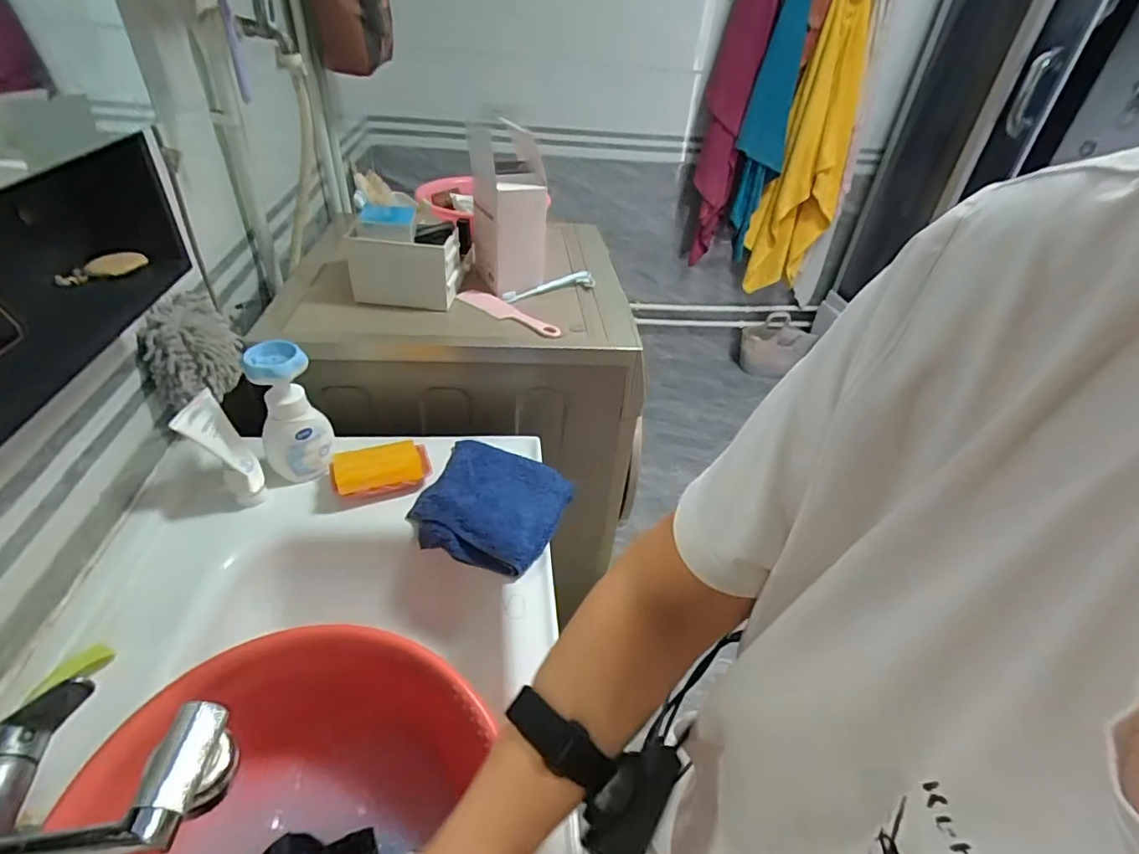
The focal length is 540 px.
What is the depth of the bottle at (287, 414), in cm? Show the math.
Opposite edges: (273, 340), (309, 481)
Real size parallel to the image plane ~ 19.0 cm
Size in the image = sqrt((309 - 273)**2 + (481 - 340)**2) = 146 px
Distance = focal length * real size / size in the image = 540 * 19.0 / 146 = 70.3 cm
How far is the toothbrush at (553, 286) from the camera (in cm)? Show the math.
Opposite edges: (503, 295), (593, 278)
Real size parallel to the image plane ~ 17.0 cm
Size in the image = sqrt((593 - 503)**2 + (295 - 278)**2) = 92 px
Distance = focal length * real size / size in the image = 540 * 17.0 / 92 = 99.8 cm
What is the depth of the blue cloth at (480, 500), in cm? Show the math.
Opposite edges: (426, 488), (554, 535)
Real size parallel to the image plane ~ 18.4 cm
Size in the image = sqrt((554 - 426)**2 + (535 - 488)**2) = 136 px
Distance = focal length * real size / size in the image = 540 * 18.4 / 136 = 73.1 cm
